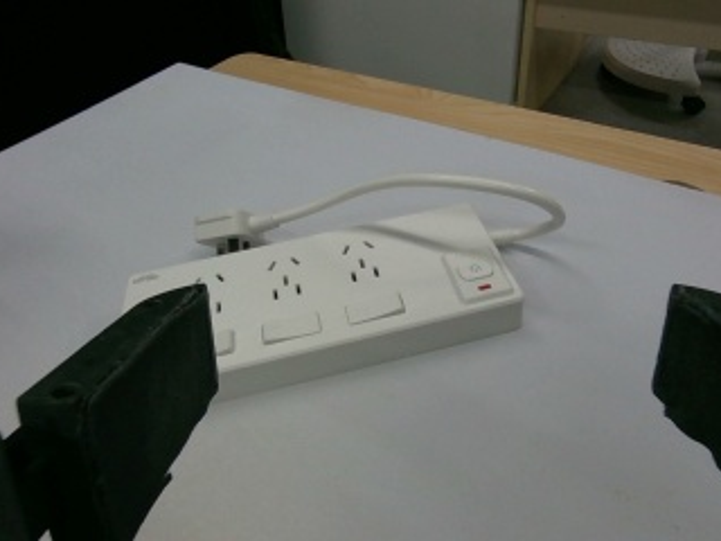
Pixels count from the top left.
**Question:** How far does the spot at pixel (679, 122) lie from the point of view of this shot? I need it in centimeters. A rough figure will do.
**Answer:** around 144 cm

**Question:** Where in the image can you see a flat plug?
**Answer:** (228, 233)

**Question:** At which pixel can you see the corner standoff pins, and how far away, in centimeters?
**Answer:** not in the image

